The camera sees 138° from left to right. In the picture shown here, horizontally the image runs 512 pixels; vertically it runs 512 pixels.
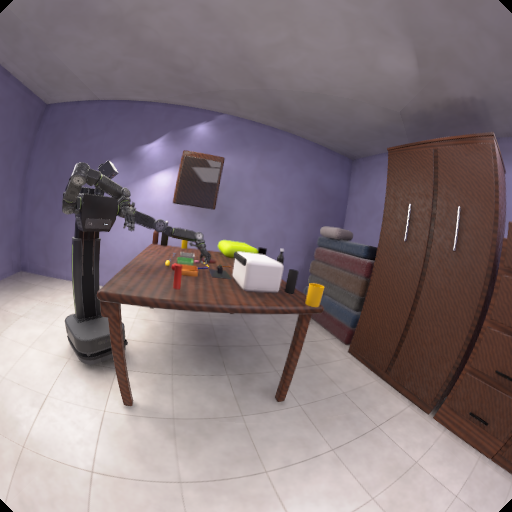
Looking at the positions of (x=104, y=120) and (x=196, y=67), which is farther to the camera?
(x=104, y=120)

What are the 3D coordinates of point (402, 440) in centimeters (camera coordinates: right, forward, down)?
(96.0, 77.0, 120.8)

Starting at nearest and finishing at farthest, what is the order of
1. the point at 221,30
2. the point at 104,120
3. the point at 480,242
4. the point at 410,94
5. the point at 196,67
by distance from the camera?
the point at 480,242, the point at 221,30, the point at 410,94, the point at 196,67, the point at 104,120

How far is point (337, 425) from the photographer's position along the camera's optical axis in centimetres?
100.1

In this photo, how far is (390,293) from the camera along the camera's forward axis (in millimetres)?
1611

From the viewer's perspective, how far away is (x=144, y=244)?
257.9 cm

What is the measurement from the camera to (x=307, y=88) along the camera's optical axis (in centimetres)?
170.2

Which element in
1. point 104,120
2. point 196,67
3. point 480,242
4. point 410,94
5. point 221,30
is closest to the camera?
point 480,242

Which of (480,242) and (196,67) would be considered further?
(196,67)

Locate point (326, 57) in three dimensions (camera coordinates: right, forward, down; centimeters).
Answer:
(59.5, 116.4, -167.5)

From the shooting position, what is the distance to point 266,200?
301.5cm

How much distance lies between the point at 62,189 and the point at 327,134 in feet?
12.93

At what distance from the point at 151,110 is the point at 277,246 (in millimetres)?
2769

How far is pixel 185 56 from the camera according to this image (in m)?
1.32

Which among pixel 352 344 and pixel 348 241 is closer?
pixel 352 344

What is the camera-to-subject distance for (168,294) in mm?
893

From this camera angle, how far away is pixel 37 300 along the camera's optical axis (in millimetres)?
1473

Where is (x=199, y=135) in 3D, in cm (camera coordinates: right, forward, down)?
(-77.6, 252.8, -165.5)

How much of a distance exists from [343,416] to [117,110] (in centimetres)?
417.0

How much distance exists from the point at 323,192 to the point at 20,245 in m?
5.09

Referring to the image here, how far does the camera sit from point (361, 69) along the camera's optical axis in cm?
117.5

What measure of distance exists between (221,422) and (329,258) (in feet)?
7.30

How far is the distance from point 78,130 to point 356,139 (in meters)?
4.07
